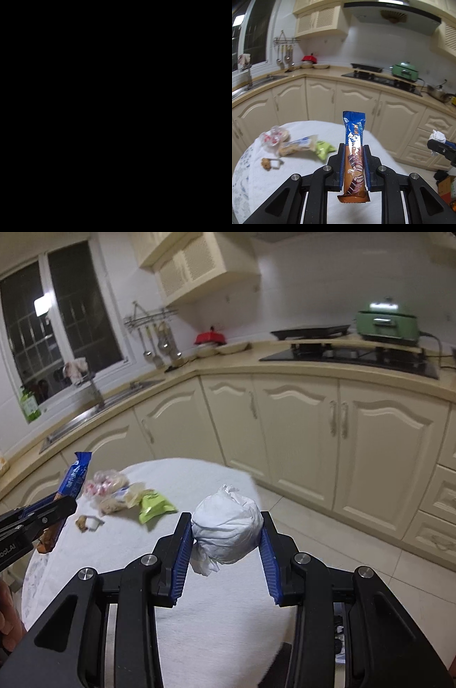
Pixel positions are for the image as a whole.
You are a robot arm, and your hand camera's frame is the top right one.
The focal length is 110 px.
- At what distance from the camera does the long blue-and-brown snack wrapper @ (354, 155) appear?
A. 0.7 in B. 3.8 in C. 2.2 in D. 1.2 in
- B. 3.8 in
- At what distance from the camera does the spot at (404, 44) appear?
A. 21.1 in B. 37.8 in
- B. 37.8 in
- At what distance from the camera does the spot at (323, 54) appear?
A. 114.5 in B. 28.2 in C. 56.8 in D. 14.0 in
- C. 56.8 in
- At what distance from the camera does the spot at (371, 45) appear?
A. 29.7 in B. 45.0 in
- B. 45.0 in
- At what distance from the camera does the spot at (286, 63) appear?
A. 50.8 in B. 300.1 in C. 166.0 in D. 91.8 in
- A. 50.8 in
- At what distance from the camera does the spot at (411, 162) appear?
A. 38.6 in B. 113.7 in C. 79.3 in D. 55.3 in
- A. 38.6 in
